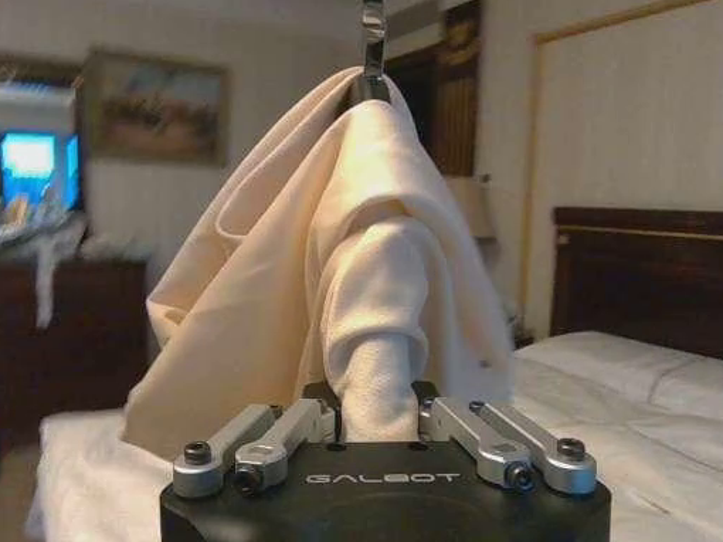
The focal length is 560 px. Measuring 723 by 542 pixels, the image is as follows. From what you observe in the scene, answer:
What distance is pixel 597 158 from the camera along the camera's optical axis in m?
2.472

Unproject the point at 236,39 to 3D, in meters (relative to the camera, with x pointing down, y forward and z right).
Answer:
(-1.464, 3.469, -0.793)

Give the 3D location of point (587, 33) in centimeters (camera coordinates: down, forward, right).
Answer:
(-104.3, 247.5, 98.9)

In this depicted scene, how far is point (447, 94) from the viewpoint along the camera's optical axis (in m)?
3.204

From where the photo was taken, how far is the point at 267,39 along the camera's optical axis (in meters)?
3.587

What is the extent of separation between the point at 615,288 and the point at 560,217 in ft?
1.321

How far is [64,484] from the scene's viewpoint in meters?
1.131

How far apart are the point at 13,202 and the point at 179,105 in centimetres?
108.2

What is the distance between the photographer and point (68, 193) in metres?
3.029

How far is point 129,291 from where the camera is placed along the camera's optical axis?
2826 millimetres

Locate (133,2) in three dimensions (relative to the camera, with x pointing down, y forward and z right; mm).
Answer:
(-1534, 3097, -1299)

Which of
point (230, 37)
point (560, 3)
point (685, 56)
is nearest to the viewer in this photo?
point (685, 56)

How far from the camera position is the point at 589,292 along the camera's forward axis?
2.474m

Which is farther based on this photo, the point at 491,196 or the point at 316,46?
the point at 316,46

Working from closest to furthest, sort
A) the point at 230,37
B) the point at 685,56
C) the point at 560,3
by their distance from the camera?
1. the point at 685,56
2. the point at 560,3
3. the point at 230,37

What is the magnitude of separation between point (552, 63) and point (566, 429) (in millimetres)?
1859

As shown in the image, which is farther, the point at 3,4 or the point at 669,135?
the point at 3,4

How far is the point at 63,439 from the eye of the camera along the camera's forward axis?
131.7 centimetres

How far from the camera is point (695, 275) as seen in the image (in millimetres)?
2114

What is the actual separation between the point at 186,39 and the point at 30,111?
99.1 centimetres

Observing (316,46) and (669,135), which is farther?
(316,46)

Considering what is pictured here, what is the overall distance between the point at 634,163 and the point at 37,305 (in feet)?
9.014

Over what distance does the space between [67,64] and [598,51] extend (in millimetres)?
2675
